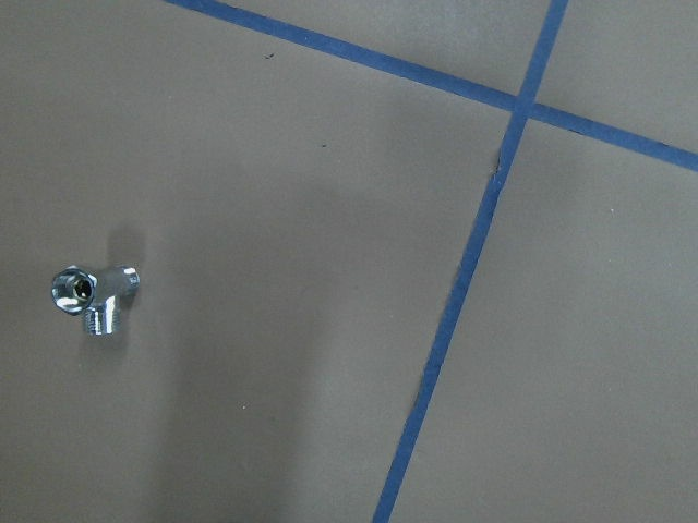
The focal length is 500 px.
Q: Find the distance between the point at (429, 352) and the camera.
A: 12.6 inches
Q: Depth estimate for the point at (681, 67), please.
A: 12.1 inches
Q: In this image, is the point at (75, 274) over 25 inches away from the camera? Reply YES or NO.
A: NO
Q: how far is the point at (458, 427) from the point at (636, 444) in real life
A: 4.4 inches
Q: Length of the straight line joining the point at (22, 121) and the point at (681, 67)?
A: 16.3 inches
